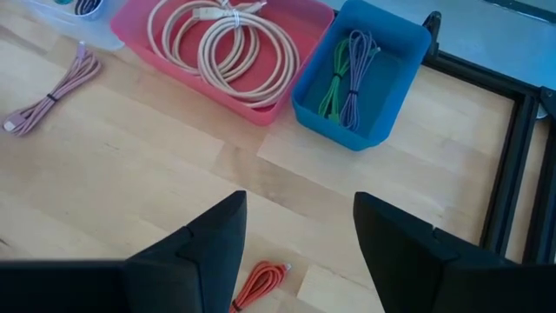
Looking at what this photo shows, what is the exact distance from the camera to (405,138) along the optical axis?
404 mm

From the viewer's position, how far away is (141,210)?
371 mm

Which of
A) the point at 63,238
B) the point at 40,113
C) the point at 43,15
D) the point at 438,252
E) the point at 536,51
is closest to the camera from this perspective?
the point at 438,252

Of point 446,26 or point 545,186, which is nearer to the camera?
point 545,186

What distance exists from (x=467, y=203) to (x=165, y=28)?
0.50 meters

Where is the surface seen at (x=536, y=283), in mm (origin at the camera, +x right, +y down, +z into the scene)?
(38, 19, 41)

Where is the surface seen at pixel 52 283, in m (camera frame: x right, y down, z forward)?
(-0.027, 0.015, 0.033)

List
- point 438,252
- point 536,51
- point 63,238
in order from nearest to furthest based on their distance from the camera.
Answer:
point 438,252 → point 63,238 → point 536,51

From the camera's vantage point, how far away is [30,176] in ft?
1.25

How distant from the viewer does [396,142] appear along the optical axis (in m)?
0.40

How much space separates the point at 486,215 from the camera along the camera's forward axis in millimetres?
374

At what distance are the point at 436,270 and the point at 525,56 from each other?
1.96m

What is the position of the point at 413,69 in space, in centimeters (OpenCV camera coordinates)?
(18.6, -11.8, 38.2)

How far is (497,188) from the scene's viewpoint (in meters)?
0.38

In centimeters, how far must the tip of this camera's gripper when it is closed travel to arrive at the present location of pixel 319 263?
27.7

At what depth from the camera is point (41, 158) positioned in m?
0.39

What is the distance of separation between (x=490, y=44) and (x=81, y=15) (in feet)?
5.90

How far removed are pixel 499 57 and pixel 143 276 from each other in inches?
75.11

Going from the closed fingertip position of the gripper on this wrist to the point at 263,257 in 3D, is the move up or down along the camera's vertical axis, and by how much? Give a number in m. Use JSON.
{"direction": "down", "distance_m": 0.111}

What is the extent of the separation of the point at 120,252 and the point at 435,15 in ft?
1.81

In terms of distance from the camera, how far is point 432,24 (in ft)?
1.37

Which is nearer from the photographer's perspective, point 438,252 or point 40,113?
point 438,252

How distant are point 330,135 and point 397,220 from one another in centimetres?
31.3

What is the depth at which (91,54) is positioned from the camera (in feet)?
1.42

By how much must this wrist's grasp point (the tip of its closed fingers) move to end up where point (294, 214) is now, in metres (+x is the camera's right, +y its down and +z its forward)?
(0.013, 0.059, 0.264)

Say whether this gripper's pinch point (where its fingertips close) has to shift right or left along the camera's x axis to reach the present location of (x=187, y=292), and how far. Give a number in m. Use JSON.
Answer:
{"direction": "left", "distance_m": 0.027}

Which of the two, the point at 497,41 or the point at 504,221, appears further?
the point at 497,41
